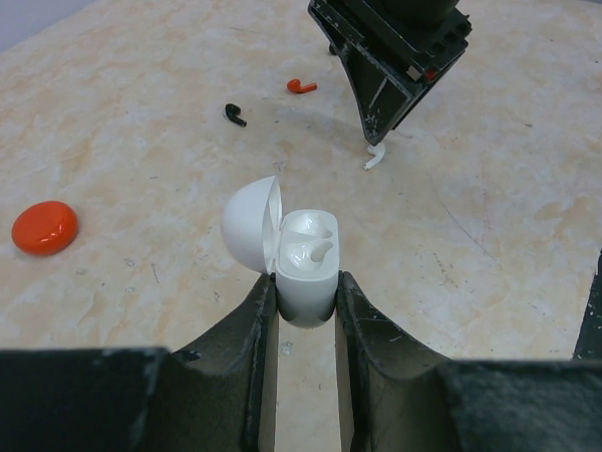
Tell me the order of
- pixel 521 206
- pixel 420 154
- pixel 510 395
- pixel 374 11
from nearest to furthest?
pixel 510 395, pixel 374 11, pixel 521 206, pixel 420 154

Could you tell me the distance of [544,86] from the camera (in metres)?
0.413

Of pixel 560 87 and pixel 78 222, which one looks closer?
pixel 78 222

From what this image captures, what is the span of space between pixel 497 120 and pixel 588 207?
12.1 cm

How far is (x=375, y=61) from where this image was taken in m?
0.271

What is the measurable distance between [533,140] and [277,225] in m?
0.338

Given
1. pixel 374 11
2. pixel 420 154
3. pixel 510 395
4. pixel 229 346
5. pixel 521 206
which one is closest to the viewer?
pixel 510 395

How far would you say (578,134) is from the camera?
369mm

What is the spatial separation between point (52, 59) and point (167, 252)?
0.359 metres

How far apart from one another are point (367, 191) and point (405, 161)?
52 millimetres

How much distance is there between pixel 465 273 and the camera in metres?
0.291

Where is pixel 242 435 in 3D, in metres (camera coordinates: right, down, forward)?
(-0.010, 0.036, 0.067)

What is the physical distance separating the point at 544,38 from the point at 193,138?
16.91 inches

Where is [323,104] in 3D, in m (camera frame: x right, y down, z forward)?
(0.024, -0.127, 0.415)

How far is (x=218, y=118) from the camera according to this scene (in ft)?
1.353

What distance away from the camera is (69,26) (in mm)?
546

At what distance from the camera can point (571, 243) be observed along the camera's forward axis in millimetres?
300

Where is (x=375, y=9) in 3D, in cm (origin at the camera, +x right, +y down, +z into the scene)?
(4.8, -13.8, 24.9)

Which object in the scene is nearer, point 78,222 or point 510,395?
point 510,395

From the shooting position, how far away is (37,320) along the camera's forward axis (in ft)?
0.948

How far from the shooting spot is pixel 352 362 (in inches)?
4.00

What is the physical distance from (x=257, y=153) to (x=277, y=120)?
0.050 meters

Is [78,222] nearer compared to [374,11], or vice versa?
[374,11]
